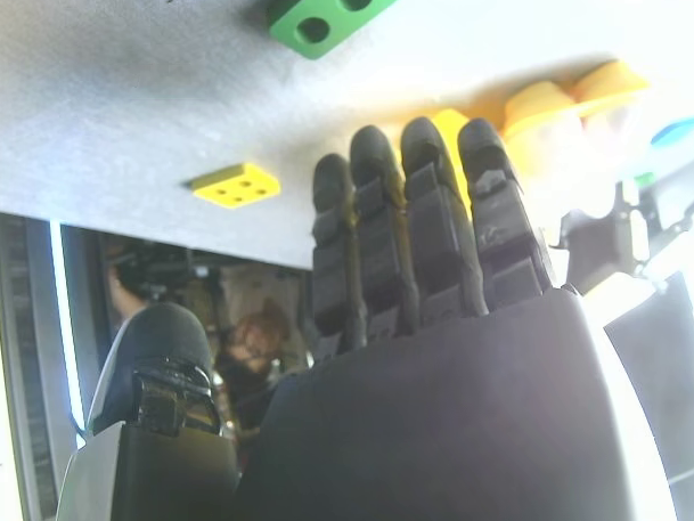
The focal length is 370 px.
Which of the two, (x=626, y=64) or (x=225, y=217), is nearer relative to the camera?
(x=626, y=64)

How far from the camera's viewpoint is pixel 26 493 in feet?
1.089

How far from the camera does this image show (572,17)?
6.56 inches

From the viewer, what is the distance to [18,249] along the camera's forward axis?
0.353m

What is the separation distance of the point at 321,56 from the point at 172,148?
9.0 centimetres

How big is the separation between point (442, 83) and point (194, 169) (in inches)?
5.64

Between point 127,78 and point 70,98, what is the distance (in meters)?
0.025

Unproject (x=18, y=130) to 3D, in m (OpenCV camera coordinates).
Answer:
(-0.134, -0.053, 0.164)

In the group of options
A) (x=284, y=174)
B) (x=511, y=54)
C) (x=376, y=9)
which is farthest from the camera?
(x=284, y=174)

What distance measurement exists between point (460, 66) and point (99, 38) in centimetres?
14.8

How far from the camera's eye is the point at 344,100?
0.191 meters

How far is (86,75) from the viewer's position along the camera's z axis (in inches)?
5.69

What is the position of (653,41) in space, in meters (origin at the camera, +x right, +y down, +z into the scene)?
(0.168, -0.121, 0.196)

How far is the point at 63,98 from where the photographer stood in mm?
153

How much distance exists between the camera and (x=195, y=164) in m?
0.217

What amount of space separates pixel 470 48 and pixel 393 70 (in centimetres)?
3.6

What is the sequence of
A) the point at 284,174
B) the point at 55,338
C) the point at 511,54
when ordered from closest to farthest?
1. the point at 511,54
2. the point at 284,174
3. the point at 55,338

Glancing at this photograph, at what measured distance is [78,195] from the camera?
0.220 metres

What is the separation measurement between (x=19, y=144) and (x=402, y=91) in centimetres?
17.4

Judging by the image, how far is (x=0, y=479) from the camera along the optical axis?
33.0cm

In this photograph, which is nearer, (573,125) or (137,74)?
(137,74)

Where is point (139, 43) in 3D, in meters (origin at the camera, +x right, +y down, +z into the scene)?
(-0.071, -0.074, 0.137)
